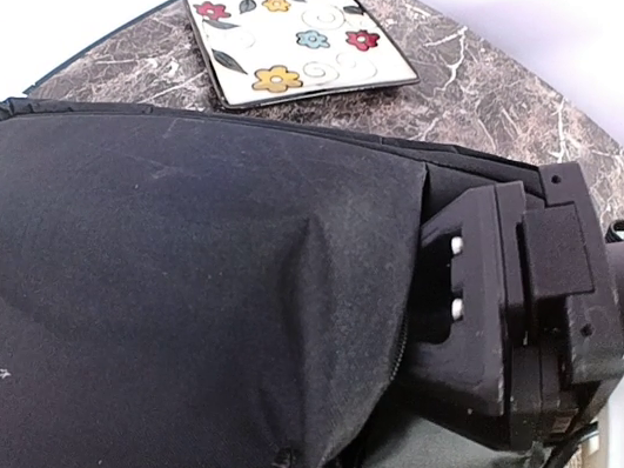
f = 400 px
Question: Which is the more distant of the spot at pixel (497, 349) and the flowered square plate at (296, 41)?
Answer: flowered square plate at (296, 41)

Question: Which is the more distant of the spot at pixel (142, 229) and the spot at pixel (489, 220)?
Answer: spot at pixel (142, 229)

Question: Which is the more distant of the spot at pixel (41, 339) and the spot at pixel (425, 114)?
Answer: spot at pixel (425, 114)

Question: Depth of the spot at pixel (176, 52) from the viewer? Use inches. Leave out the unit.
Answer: 15.0

